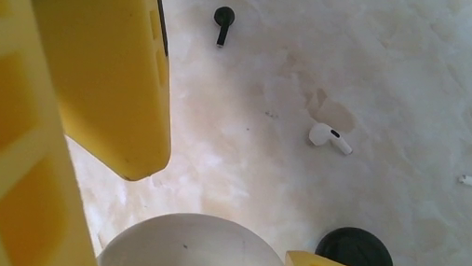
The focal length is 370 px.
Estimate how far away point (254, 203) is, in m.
0.262
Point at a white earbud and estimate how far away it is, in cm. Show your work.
Position in the image: (320, 133)
Endpoints: (310, 131), (345, 142)
Apparent size = √((345 - 310)² + (142 - 131)²) = 37 px
True size ≈ 2.7 cm
Depth = focal length × true size / apparent size = 370 × 2.7 / 37 = 27.0 cm
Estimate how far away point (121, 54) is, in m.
0.093
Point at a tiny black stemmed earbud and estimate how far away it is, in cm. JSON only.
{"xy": [225, 14], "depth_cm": 29.2}
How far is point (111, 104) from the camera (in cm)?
9.8
